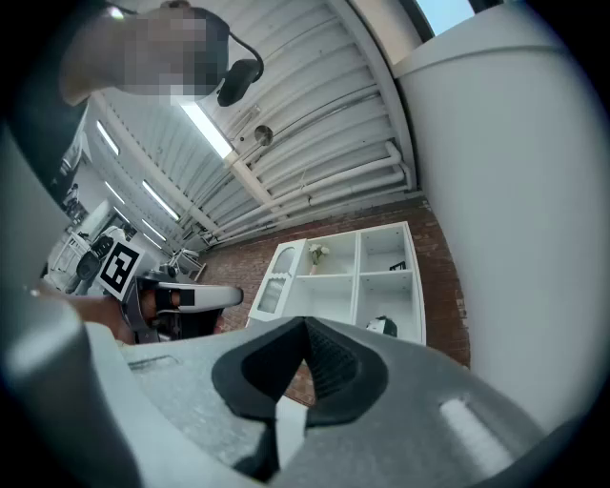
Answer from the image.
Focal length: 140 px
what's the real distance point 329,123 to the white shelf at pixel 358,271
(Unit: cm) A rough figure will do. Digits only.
67
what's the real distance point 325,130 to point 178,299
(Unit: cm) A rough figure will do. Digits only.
81
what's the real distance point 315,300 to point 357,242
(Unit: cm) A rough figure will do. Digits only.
30
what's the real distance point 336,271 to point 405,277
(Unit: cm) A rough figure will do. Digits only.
29
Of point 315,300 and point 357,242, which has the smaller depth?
point 357,242
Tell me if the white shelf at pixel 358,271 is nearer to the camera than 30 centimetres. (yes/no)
No
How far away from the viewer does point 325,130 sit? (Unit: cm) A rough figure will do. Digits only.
60
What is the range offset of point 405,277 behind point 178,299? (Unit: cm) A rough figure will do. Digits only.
25
